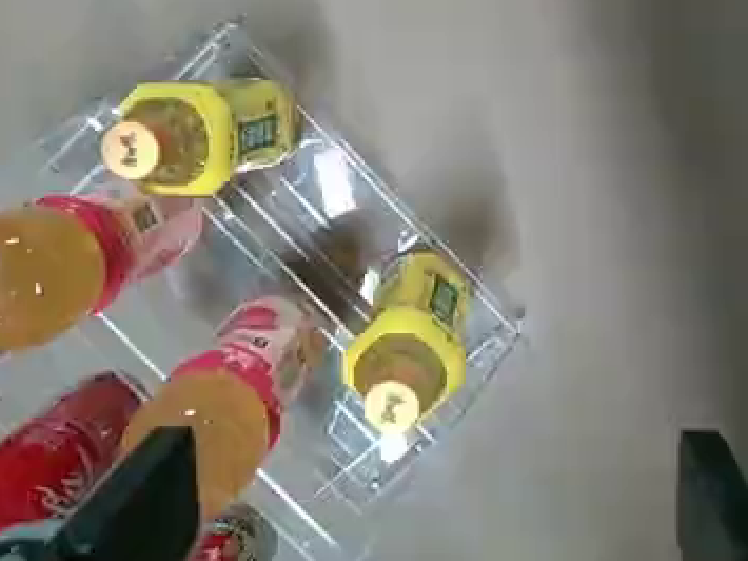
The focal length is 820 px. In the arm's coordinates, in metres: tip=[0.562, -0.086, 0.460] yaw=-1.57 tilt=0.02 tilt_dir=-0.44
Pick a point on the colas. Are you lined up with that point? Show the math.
Colas: at (17, 469)
Where the gripper would land: (481, 175)
Gap right in the image ≈ -0.208 m
Gap up in the image ≈ -0.106 m
Image right, in the arm's axes = (cos(yaw), sin(yaw)) = (cos(-1.57), sin(-1.57)) = (0.001, -1.000)
Image up, in the arm's axes = (-sin(yaw), cos(yaw)) = (1.000, 0.001)
Move = gap right × image right + gap up × image up = -0.208 × (0.001, -1.000) + (-0.106) × (1.000, 0.001) = (-0.106, 0.208) m
New position = tip + move = (0.562, -0.086) + (-0.106, 0.208) = (0.456, 0.122) m
Length of the move = √((-0.106)² + 0.208²) = 0.233 m
Lined up (within 0.02 m)? 0.233 ≥ 0.02, so no
